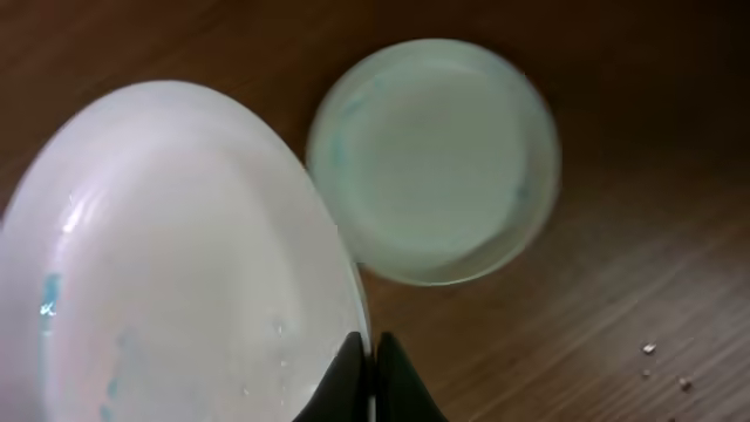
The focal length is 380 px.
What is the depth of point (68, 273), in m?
0.138
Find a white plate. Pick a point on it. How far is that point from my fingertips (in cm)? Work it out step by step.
Where the fingertips would meet: at (370, 349), depth ≈ 9.5 cm
White plate: at (434, 158), depth ≈ 30.7 cm
Forward = object depth − fingertip depth = 30.7 − 9.5 = 21.2 cm
Right of the fingertips ≈ 5.1 cm
Down from the fingertips ≈ -7.6 cm
Straight-line distance = √(forward² + right² + down²) = √(21.2² + 5.1² + (-7.6)²) = 23.1 cm
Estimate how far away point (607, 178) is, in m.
0.308
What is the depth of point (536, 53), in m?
0.311
